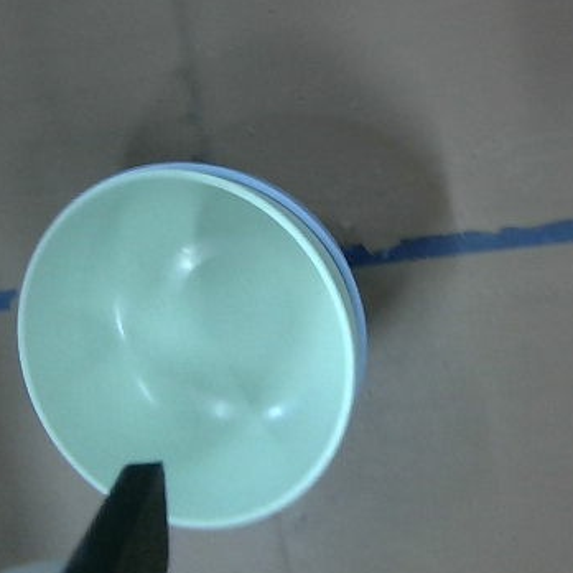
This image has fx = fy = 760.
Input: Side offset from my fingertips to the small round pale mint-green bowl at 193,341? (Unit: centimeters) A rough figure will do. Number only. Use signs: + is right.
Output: -8
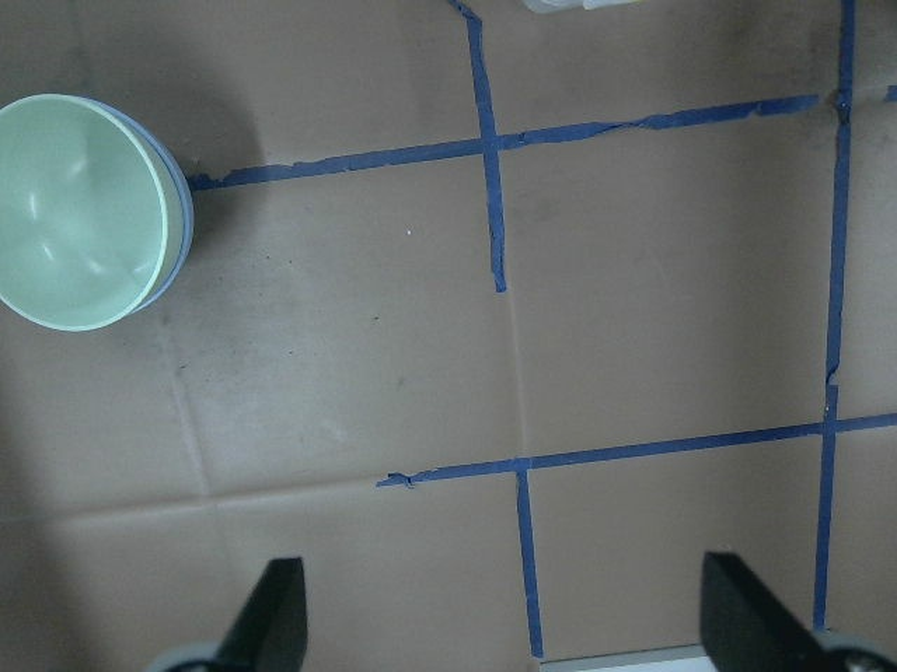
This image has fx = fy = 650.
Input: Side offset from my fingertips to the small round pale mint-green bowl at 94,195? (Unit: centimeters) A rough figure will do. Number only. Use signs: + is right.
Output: -25
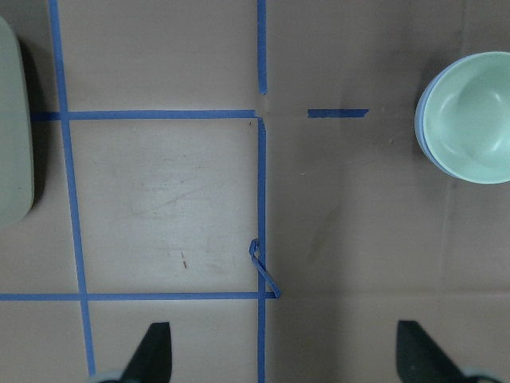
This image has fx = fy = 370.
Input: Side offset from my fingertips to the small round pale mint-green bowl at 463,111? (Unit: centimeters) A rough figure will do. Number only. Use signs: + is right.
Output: +23
